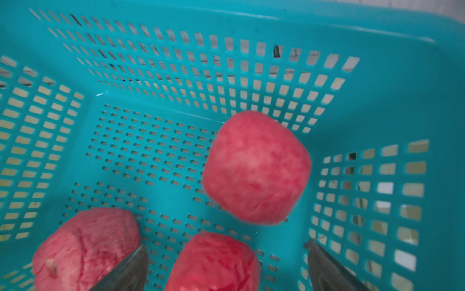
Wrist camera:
forward end effector travel left to the teal basket seen at column 377, row 88	47 mm
the teal basket seen at column 377, row 88 left/right from fingers	right 92 mm
